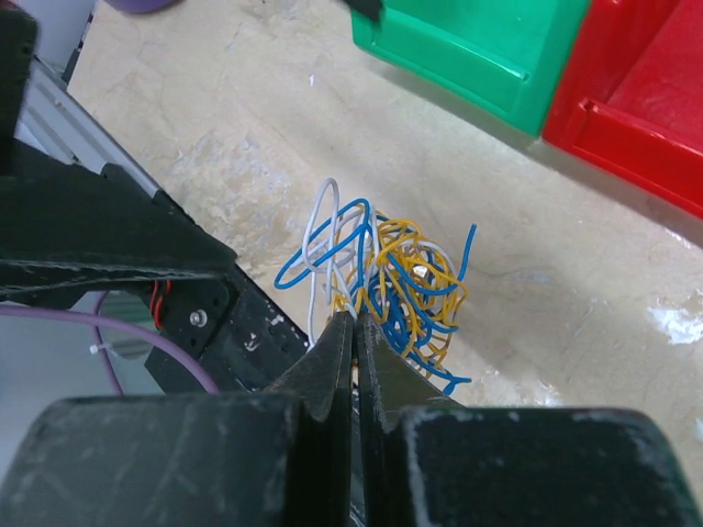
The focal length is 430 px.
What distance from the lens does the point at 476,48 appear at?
198 millimetres

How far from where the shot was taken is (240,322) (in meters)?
0.322

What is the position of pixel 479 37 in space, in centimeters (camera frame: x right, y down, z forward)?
(6.7, -13.0, 23.9)

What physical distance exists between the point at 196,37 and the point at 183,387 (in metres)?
0.286

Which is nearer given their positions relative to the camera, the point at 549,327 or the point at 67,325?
the point at 549,327

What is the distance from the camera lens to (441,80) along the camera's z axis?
0.218 meters

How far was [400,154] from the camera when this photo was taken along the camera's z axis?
0.265 m

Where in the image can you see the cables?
(395, 275)

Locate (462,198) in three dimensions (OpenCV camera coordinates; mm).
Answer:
(58, -41, 246)

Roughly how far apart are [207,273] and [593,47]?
16.0 cm

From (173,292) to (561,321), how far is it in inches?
11.26

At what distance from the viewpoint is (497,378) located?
0.774 feet

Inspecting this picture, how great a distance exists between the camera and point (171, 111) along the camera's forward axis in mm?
366

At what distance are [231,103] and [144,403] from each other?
0.341 m

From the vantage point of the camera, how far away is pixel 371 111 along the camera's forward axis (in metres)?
0.274

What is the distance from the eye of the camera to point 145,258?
4.93 inches

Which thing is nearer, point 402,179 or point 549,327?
point 549,327

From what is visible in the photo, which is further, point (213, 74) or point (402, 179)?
point (213, 74)
